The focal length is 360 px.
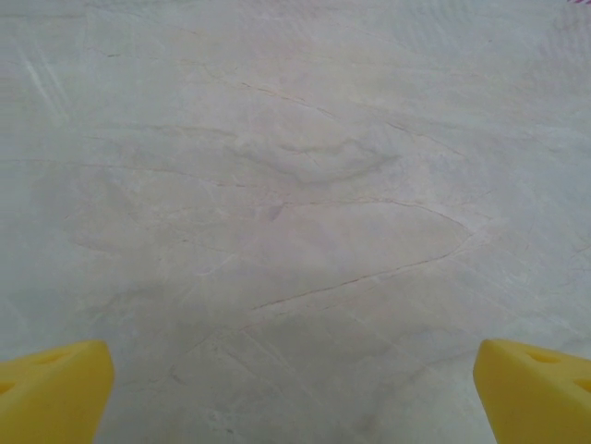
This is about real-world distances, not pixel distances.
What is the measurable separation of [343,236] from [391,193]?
4.2 cm

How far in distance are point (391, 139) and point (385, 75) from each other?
2.73 inches

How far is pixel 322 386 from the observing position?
0.464 feet

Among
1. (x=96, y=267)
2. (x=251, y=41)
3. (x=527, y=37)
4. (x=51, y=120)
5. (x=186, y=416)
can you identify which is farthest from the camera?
(x=527, y=37)

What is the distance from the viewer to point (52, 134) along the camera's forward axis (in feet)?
0.694

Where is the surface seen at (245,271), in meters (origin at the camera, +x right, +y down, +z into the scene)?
(-0.021, 0.022, 0.168)

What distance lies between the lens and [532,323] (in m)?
0.161

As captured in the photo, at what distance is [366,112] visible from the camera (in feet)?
0.788

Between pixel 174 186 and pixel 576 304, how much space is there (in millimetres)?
206

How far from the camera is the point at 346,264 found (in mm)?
173

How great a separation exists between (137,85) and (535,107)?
0.912 feet

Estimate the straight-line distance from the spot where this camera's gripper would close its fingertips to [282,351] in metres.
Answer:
0.058

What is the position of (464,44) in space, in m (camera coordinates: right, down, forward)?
(0.145, -0.149, 0.299)

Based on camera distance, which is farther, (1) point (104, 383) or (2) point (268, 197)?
(2) point (268, 197)

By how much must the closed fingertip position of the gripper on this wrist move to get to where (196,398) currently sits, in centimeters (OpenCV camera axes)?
(-3.6, 3.1, 4.3)

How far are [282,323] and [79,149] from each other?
15.3 centimetres

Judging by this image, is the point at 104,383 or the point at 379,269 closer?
the point at 104,383

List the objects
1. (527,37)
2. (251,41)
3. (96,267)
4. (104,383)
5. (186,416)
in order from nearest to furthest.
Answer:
(104,383) → (186,416) → (96,267) → (251,41) → (527,37)

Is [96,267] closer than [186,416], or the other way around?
[186,416]

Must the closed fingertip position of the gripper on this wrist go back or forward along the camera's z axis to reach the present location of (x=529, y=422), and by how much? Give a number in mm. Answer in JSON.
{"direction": "back", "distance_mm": 19}

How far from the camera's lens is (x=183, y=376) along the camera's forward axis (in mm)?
140

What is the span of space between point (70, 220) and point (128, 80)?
11.7cm

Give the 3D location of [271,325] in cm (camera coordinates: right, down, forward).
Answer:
(-0.8, 4.3, 15.4)

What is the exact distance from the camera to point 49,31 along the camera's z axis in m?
0.275

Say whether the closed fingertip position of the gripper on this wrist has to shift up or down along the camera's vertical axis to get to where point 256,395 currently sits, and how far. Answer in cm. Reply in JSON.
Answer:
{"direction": "down", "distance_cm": 3.1}

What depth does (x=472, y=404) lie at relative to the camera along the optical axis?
14.0 cm

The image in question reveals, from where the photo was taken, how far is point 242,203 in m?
0.191
